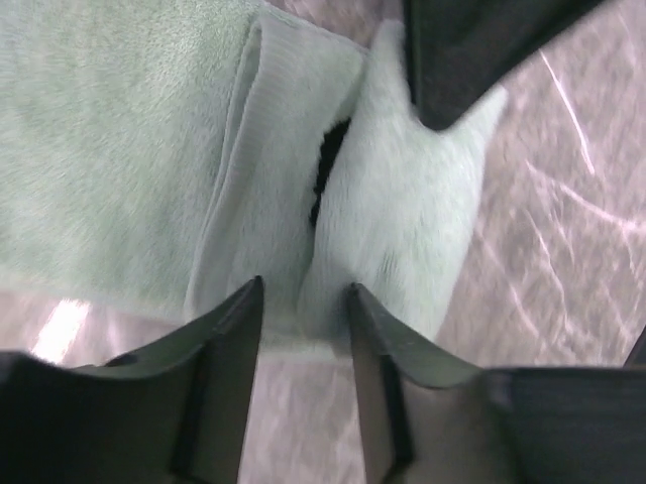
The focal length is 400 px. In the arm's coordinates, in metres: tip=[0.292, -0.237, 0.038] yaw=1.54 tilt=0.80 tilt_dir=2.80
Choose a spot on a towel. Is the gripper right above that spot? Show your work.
Towel: pixel (165, 125)
Going straight down, the gripper lands at: (301, 286)
Offset right in the picture ≈ -0.050 m
Offset up in the picture ≈ 0.061 m
Picture right, in the arm's axes = (cos(yaw), sin(yaw)) = (cos(1.54), sin(1.54)) = (0.031, 1.000)
Picture up, in the arm's axes = (-sin(yaw), cos(yaw)) = (-1.000, 0.031)
Move = offset right × picture right + offset up × picture up = -0.050 × (0.031, 1.000) + 0.061 × (-1.000, 0.031) = (-0.063, -0.048) m
Target = tip + move = (0.292, -0.237) + (-0.063, -0.048) = (0.229, -0.285) m
Distance to move = √((-0.063)² + (-0.048)²) = 0.079 m
Lined up (within 0.02 m)? 0.079 ≥ 0.02, so no
